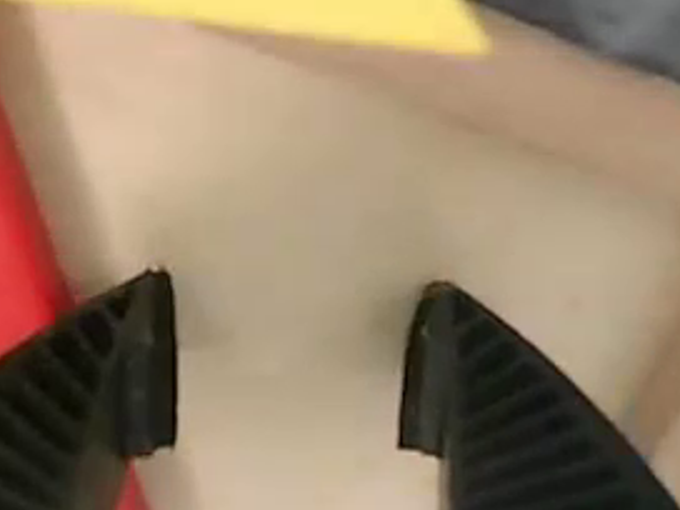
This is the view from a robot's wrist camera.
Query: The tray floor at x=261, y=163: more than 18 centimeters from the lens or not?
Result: no
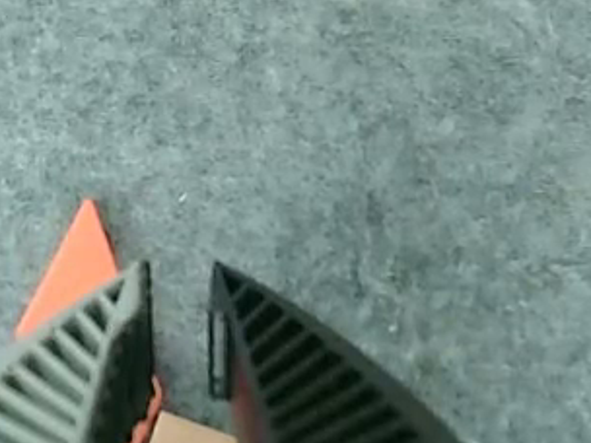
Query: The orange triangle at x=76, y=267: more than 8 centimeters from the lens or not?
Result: yes
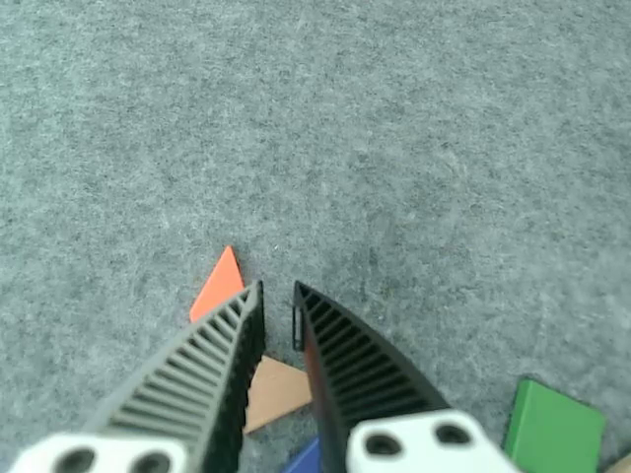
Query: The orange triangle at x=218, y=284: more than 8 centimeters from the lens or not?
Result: yes
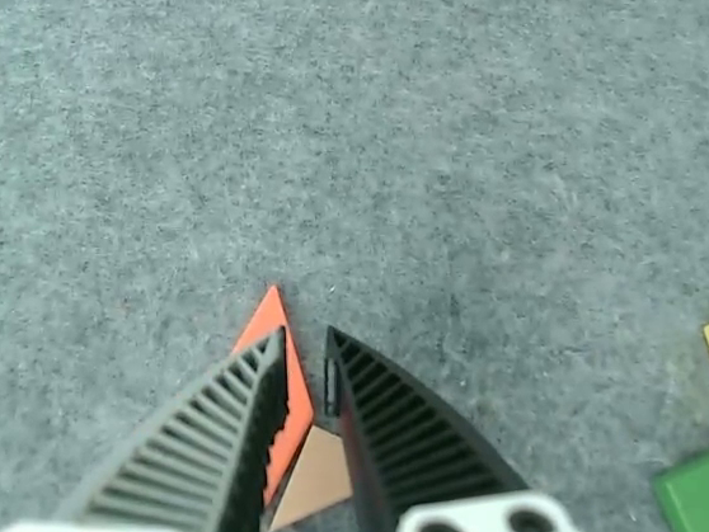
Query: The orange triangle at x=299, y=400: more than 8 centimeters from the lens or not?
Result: yes
